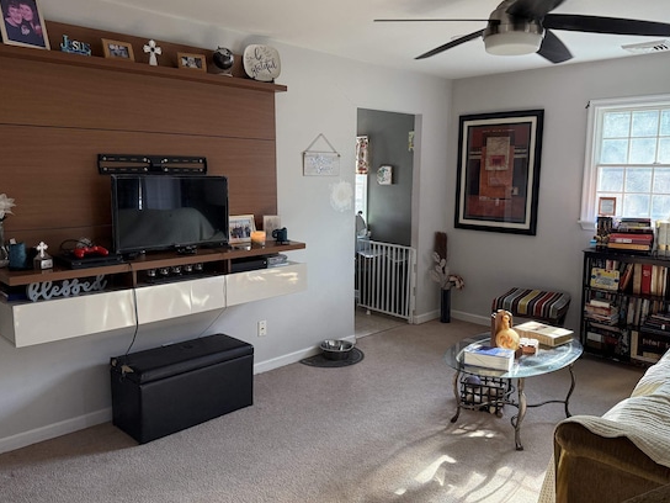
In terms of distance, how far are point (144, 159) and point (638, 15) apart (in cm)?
301

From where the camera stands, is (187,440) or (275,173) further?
(275,173)

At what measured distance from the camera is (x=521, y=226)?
4869 millimetres

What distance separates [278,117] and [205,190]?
0.91m

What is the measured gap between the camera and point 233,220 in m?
3.60

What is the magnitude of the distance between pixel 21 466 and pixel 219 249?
1.53 metres

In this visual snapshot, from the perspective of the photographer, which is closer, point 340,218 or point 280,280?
point 280,280

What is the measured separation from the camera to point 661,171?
410cm

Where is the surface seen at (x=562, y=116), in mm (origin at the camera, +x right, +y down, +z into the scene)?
(1962, -1165, 4523)

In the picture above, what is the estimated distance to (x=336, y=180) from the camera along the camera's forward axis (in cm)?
431

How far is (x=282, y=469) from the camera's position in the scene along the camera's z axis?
8.91 feet

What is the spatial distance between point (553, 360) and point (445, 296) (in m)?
2.37

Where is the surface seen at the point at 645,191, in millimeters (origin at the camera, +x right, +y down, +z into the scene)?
(2500, -480, 4200)

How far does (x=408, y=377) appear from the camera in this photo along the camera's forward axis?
3.90m

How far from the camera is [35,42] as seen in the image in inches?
104

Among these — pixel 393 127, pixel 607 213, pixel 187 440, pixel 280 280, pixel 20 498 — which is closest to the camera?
pixel 20 498

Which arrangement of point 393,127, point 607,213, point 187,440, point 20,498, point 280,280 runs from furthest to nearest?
point 393,127
point 607,213
point 280,280
point 187,440
point 20,498

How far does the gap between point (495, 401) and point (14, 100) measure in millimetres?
3180

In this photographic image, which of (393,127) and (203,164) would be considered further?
(393,127)

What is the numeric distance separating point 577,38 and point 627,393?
244cm

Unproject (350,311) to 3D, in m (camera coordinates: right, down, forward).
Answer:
(0.14, 0.52, 4.62)

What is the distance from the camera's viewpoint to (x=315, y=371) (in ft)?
13.2

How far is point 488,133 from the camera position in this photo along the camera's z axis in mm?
5011
